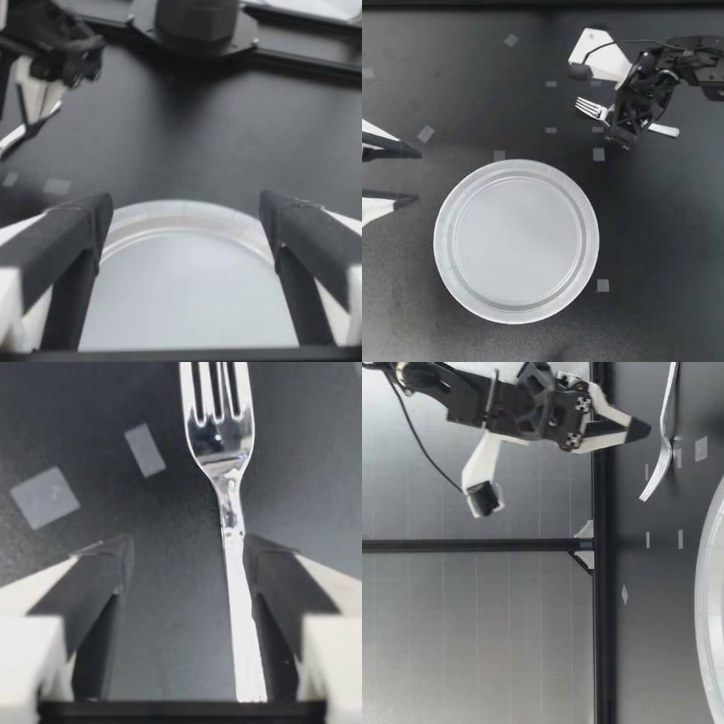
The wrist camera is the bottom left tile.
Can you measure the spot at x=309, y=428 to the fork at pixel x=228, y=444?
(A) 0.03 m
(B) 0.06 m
A
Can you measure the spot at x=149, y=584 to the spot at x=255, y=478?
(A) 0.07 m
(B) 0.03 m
A
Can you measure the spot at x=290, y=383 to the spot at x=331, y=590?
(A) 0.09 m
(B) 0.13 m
B
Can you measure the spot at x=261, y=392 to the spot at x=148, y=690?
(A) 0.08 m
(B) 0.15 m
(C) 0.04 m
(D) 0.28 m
B
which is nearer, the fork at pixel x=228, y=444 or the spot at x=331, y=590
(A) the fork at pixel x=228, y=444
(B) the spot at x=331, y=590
B
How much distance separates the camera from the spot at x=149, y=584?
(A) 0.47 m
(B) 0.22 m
B
